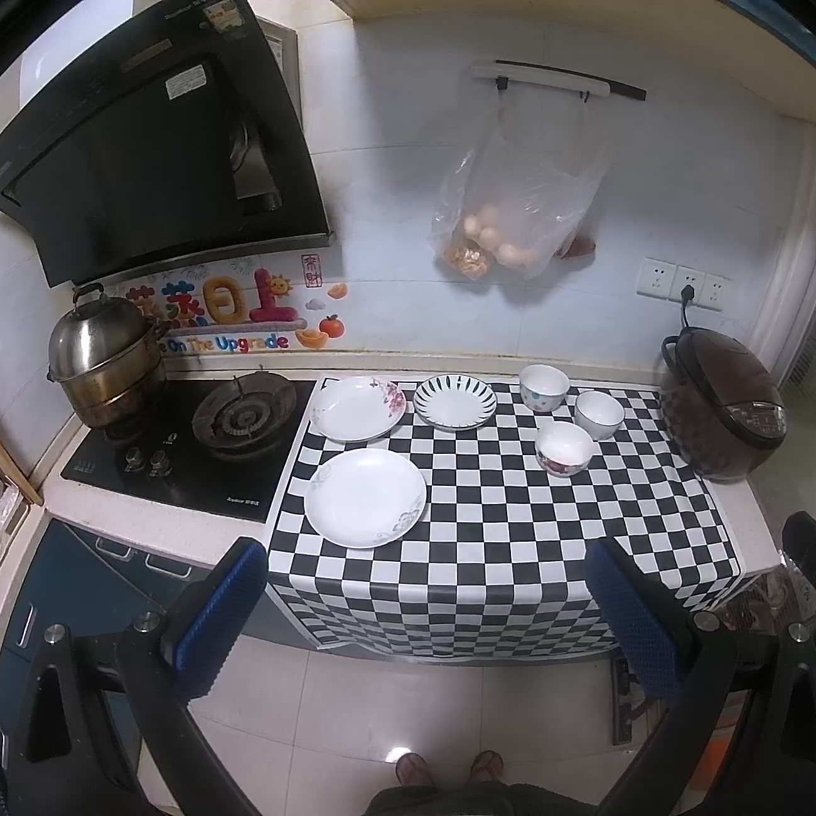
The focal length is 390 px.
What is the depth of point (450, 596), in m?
0.53
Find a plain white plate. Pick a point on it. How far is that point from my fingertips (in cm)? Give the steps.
Where the fingertips would meet: pixel (423, 524), depth ≈ 13.1 cm
Plain white plate: pixel (364, 497), depth ≈ 66.1 cm
Forward = object depth - fingertip depth = 66.1 - 13.1 = 53.0 cm
Right of the fingertips ≈ -10.5 cm
Down from the fingertips ≈ 9.3 cm
Straight-line distance = √(forward² + right² + down²) = √(53.0² + (-10.5)² + 9.3²) = 54.8 cm
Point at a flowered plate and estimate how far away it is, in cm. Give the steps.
Pixel: (358, 408)
Edges: (311, 409), (405, 409)
Apparent size = 405 - 311 = 94 px
Physical size ≈ 20.6 cm
Distance from the camera = focal length · physical size / apparent size = 390 · 20.6 / 94 = 85.5 cm
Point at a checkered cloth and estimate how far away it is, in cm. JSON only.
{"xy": [504, 533], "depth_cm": 60.4}
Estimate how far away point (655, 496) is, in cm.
63.9
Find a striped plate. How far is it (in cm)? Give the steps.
Pixel: (454, 402)
Edges: (413, 403), (496, 403)
Apparent size = 496 - 413 = 83 px
Physical size ≈ 18.1 cm
Distance from the camera = focal length · physical size / apparent size = 390 · 18.1 / 83 = 85.0 cm
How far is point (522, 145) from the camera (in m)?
0.53
